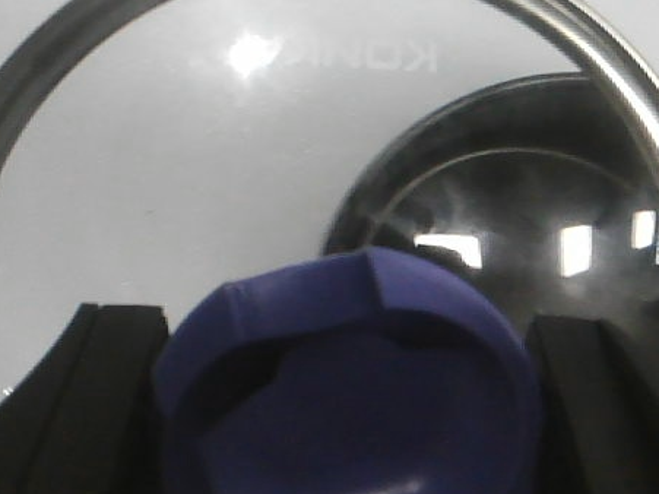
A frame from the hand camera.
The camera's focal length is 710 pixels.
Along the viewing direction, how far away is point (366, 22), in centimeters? 30.5 cm
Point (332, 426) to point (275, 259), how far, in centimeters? 21.3 cm
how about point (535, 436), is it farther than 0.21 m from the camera no
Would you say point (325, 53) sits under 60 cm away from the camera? yes
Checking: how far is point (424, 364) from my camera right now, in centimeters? 9.7 cm
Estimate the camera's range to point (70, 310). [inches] 12.3 in
